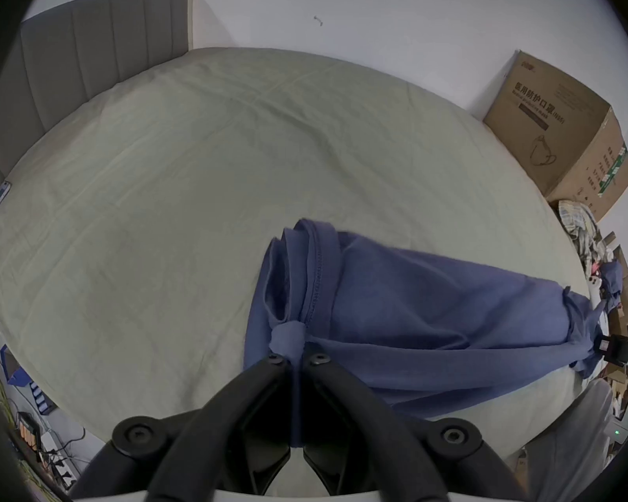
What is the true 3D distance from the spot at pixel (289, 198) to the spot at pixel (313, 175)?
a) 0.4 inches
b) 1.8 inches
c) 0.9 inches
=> b
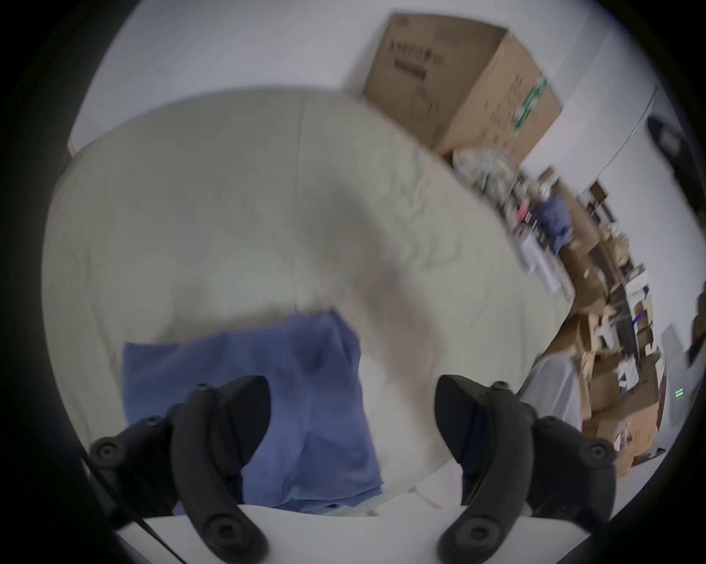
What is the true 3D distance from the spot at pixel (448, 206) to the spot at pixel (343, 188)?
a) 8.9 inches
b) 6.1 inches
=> a
